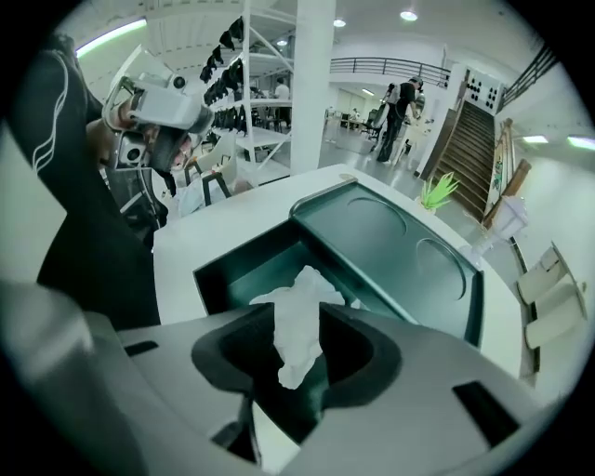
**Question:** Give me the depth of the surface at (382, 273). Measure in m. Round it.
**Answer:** 0.11

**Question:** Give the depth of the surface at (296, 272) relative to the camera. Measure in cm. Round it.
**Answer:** 20

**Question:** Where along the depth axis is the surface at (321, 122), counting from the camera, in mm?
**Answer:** 1155

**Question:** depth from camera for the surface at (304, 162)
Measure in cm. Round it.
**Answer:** 141

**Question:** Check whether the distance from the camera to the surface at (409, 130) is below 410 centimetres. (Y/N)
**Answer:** Y.

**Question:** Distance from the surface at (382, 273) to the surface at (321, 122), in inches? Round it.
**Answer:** 62

